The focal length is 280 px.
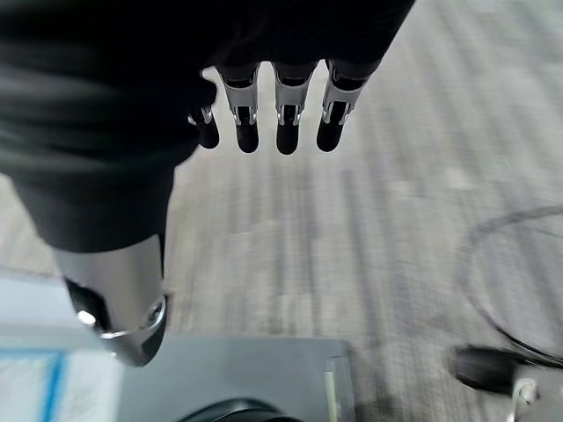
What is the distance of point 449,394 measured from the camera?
49.0 cm

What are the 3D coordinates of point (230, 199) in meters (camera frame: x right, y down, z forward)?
(-0.127, -0.083, 0.923)

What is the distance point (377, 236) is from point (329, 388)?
0.36 metres

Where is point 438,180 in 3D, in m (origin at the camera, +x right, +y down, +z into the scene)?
(0.389, -0.098, 0.633)

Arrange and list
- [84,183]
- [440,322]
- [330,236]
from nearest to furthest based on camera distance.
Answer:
[84,183] → [440,322] → [330,236]

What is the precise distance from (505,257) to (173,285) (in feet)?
2.82

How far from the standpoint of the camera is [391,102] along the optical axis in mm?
773

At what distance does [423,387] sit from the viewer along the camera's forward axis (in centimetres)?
50.9

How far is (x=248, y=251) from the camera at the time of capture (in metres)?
0.81

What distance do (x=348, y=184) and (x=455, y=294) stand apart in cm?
34.5

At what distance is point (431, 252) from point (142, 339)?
63.6cm

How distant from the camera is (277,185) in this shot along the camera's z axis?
84.3 cm

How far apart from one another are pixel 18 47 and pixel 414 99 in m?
0.88

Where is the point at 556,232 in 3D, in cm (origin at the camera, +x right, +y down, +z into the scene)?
(53.1, 1.6, 50.3)

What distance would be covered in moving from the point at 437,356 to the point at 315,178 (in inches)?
19.76

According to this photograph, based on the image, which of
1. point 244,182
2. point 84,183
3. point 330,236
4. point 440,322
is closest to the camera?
point 84,183

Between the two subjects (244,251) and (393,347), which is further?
(244,251)

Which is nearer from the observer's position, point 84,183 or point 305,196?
point 84,183

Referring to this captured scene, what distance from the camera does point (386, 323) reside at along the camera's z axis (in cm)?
56.9

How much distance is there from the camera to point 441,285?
553 millimetres

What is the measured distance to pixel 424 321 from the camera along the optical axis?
54.3 cm

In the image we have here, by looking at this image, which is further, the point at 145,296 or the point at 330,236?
the point at 330,236

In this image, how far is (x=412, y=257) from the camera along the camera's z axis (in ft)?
1.95
